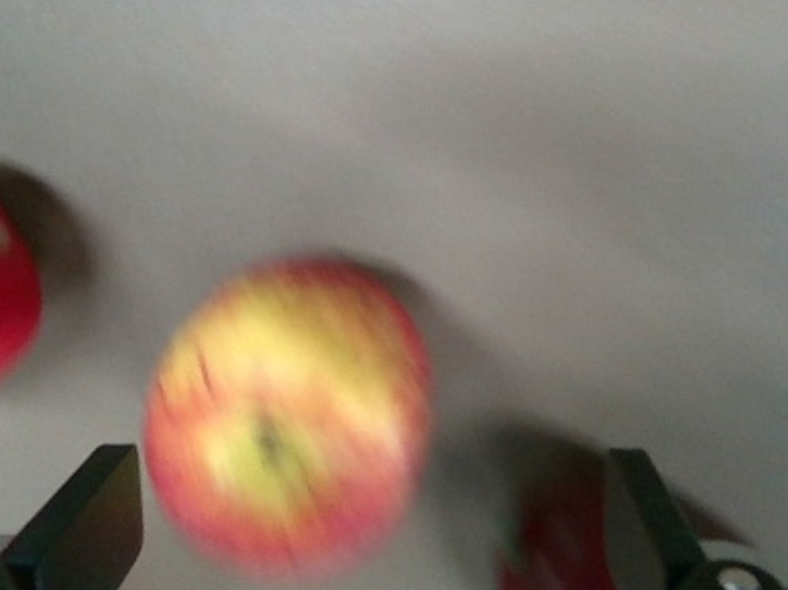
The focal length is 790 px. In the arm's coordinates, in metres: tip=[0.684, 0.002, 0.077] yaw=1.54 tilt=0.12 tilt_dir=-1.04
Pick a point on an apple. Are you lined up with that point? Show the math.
Apple: pixel (290, 414)
Going straight down, the gripper lands at: (385, 448)
Offset right in the image ≈ -0.021 m
Offset up in the image ≈ 0.009 m
Image right, in the arm's axes = (cos(yaw), sin(yaw)) = (cos(1.54), sin(1.54)) = (0.031, 1.000)
Image up, in the arm's axes = (-sin(yaw), cos(yaw)) = (-1.000, 0.031)
Move = offset right · image right + offset up · image up = -0.021 · (0.031, 1.000) + 0.009 · (-1.000, 0.031) = (-0.010, -0.021) m
Target = tip + move = (0.684, 0.002) + (-0.010, -0.021) = (0.674, -0.019) m
Length of the move = √((-0.010)² + (-0.021)²) = 0.023 m
Lined up (within 0.02 m)? 0.023 ≥ 0.02, so no
